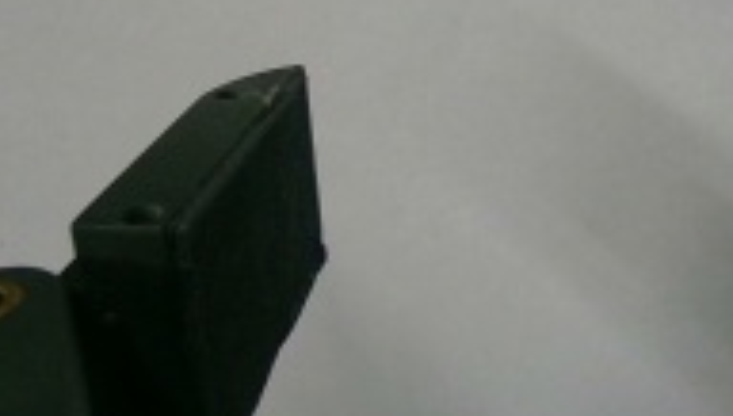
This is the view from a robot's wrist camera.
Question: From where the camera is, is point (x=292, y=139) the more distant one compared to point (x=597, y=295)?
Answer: no

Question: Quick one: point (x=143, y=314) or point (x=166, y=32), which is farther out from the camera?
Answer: point (x=166, y=32)

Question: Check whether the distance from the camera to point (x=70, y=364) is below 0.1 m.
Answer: yes

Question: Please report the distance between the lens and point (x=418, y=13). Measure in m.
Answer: about 0.180 m

